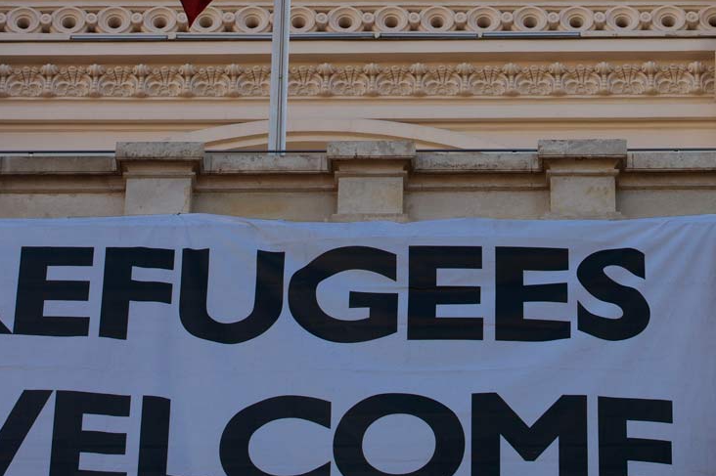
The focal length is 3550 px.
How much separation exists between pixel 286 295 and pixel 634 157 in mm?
3172

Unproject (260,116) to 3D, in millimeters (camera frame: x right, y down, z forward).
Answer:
(-1063, -1325, 38722)

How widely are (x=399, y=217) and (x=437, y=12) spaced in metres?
10.7

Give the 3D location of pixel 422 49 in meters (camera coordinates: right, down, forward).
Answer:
(0.70, -2.07, 38.93)

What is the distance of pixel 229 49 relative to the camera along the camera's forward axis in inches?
1537

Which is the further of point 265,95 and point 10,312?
point 265,95

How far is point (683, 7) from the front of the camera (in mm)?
39215

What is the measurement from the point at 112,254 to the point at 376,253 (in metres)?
2.14

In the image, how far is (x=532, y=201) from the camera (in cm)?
2910

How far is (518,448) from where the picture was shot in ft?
90.7

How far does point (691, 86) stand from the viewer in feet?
127

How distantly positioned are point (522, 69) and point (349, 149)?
1030cm

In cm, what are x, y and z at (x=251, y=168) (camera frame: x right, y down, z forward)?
(-87, -57, 2913)

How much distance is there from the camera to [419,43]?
128ft

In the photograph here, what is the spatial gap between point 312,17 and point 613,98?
3458 millimetres

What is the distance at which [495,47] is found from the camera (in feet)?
127

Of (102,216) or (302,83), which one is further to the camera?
(302,83)

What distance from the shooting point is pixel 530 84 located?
38.9 m

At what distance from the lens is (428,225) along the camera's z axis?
28.6 m

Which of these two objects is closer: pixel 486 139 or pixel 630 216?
pixel 630 216

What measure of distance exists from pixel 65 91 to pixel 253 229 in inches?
430
